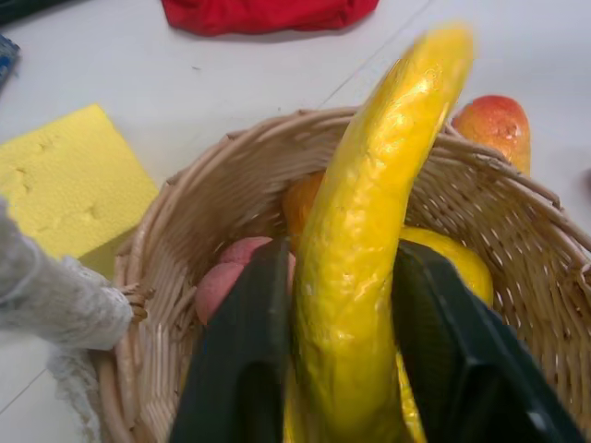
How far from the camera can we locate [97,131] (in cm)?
24.4

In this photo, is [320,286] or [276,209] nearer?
[320,286]

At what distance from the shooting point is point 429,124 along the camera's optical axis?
89 mm

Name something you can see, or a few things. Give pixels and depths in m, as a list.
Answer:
- yellow sponge (65, 180): 0.226 m
- banana (368, 249): 0.078 m

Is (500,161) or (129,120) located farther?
(129,120)

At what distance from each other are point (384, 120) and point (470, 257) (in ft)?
0.463

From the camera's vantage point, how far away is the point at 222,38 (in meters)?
0.359

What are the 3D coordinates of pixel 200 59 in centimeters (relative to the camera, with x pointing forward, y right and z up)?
(34.5, -8.9, 15.6)

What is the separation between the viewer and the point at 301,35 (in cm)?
36.4

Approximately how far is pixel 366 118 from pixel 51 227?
0.202 m

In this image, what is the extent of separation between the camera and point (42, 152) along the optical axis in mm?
235

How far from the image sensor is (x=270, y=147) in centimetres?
18.0

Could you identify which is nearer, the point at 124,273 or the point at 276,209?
the point at 124,273

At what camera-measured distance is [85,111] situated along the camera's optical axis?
252mm

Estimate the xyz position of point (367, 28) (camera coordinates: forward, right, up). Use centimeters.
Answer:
(37.3, 7.5, 20.0)

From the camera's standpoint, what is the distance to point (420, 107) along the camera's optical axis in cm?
8.8

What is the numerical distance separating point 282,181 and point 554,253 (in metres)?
0.140

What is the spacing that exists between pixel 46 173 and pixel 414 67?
23.0cm
